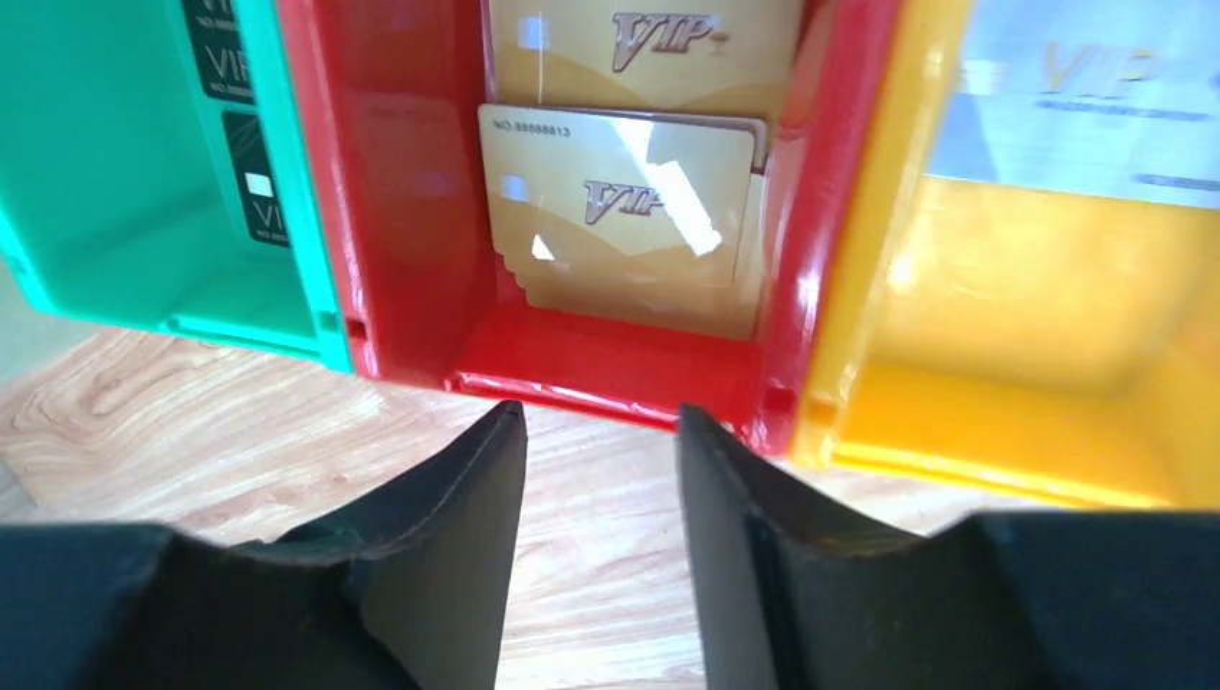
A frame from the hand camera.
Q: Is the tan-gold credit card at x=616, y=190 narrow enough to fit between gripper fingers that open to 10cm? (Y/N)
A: Y
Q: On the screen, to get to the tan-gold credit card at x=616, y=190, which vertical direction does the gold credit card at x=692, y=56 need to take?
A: down
